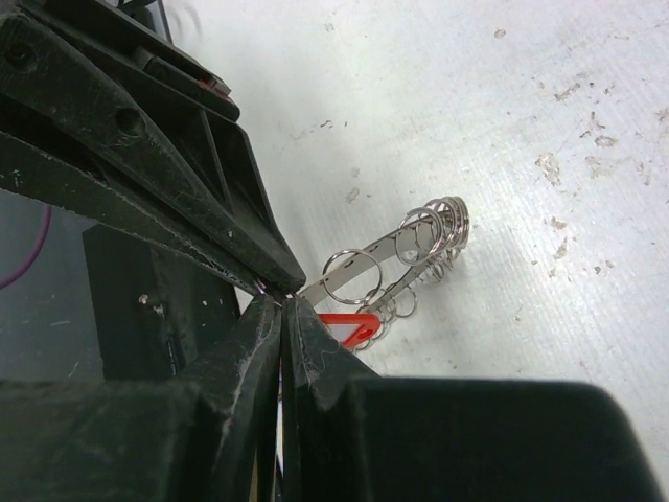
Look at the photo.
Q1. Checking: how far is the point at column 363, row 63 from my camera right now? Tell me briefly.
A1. From the viewpoint of this photo, the point at column 363, row 63 is 34.3 cm away.

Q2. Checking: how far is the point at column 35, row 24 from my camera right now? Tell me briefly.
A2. From the viewpoint of this photo, the point at column 35, row 24 is 11.4 cm away.

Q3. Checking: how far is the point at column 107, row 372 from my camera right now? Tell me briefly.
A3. From the viewpoint of this photo, the point at column 107, row 372 is 36.2 cm away.

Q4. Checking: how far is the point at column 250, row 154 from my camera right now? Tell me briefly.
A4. From the viewpoint of this photo, the point at column 250, row 154 is 18.9 cm away.

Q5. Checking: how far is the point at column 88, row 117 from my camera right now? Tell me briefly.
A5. From the viewpoint of this photo, the point at column 88, row 117 is 13.0 cm away.

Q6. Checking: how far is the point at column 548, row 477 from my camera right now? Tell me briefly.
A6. From the viewpoint of this photo, the point at column 548, row 477 is 3.1 cm away.

